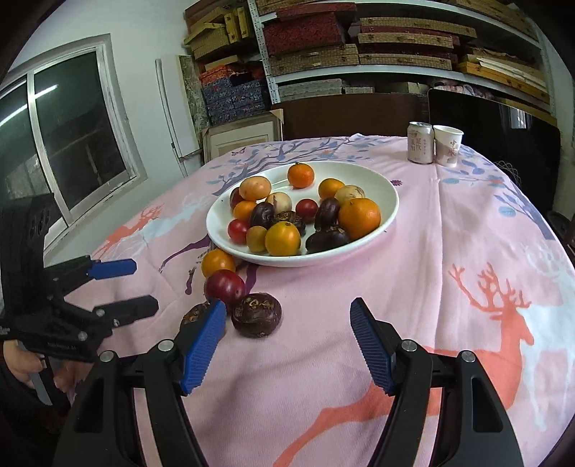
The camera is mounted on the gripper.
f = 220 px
How wide does the hand have to open to take the red fruit at <225, 286> in meters? Answer in JSON.
Answer:
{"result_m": 0.032}
Between the white plate at <388, 190> and the paper cup at <447, 146>, which is at greater depth? Answer in JSON.
Answer:
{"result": "paper cup"}
Check which of the can at <419, 143> and the red fruit at <225, 286> is farther from the camera. Answer in JSON.
Answer:
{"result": "can"}
